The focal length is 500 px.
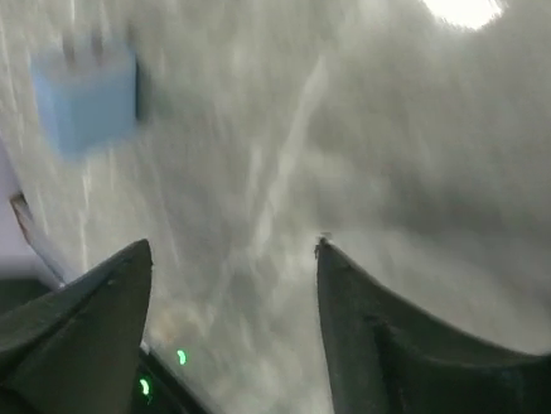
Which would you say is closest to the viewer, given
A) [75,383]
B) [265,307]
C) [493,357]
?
[493,357]

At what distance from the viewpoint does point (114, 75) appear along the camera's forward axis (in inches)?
8.40

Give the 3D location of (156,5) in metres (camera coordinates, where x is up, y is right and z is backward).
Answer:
(0.078, -0.046, -0.187)

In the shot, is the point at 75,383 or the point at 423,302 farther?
the point at 423,302

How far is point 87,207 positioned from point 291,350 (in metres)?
0.214

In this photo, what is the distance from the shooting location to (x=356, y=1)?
127 mm

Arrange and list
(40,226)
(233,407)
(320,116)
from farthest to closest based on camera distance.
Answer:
(40,226) > (233,407) > (320,116)

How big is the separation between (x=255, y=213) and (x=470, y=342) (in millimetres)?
140

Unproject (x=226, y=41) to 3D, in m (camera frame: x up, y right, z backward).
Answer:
(0.057, -0.017, -0.169)

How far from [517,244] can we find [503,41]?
52 mm

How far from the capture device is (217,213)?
9.26 inches

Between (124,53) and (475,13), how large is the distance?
16.0cm

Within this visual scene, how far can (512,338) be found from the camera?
147 mm

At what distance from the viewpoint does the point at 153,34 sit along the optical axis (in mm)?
199

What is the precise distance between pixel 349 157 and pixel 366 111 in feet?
0.059

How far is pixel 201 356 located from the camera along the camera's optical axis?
1.178 feet

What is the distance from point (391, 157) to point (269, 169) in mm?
57

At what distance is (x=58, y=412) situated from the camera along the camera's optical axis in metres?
0.079

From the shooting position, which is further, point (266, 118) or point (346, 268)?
point (266, 118)

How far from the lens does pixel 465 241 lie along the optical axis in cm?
14.1

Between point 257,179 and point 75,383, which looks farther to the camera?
point 257,179

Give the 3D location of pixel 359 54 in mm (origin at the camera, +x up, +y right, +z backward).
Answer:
(41, 23, -134)

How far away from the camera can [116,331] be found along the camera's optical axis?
0.111 m
